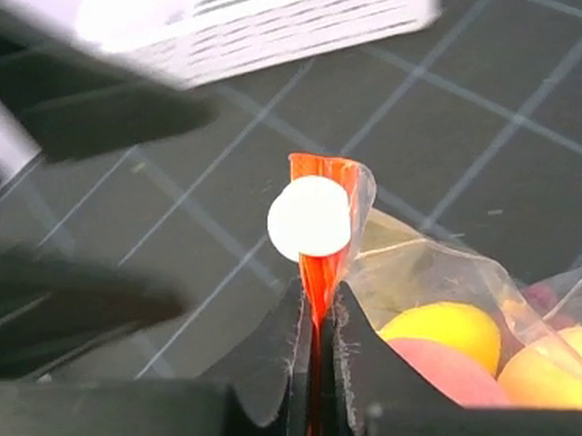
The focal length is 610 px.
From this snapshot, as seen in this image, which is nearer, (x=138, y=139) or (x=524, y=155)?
(x=138, y=139)

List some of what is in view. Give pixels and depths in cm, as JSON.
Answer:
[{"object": "red-orange zipper", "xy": [318, 277], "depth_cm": 12.2}]

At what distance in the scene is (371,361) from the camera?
92mm

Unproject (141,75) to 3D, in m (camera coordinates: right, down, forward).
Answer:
(-0.054, -0.052, 0.225)

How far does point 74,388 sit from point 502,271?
0.401 meters

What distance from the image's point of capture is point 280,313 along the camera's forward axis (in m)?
0.116

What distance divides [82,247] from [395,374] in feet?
1.798

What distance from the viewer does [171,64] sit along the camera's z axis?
1.927ft

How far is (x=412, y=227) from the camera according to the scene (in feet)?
1.475

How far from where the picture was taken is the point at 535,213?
0.413 meters

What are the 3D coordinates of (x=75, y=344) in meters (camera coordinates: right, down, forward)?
(-0.061, 0.036, 0.178)

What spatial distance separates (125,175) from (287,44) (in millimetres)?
205

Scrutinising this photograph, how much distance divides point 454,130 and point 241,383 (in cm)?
42.4

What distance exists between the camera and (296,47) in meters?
0.564

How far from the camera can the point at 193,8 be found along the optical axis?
69.6 centimetres

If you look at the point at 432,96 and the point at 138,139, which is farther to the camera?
the point at 432,96

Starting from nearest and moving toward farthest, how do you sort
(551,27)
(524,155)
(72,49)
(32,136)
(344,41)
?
(72,49)
(32,136)
(524,155)
(551,27)
(344,41)

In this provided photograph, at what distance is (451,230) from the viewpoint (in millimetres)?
434
